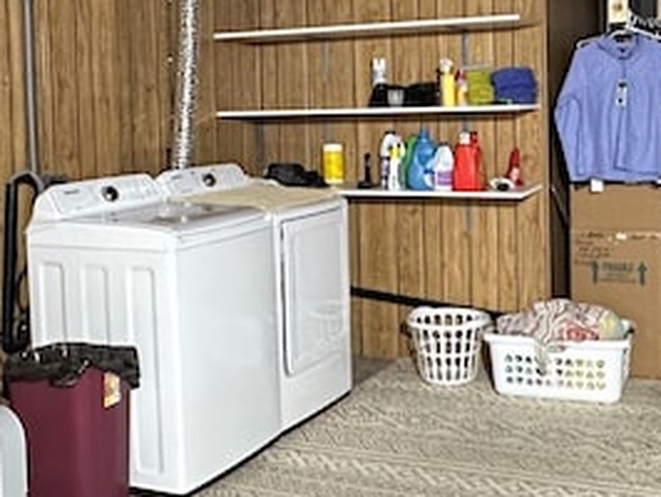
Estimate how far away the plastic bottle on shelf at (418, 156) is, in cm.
486.3
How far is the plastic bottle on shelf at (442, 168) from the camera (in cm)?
482.0
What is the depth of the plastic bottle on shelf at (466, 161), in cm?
478.5
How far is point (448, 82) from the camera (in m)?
4.809
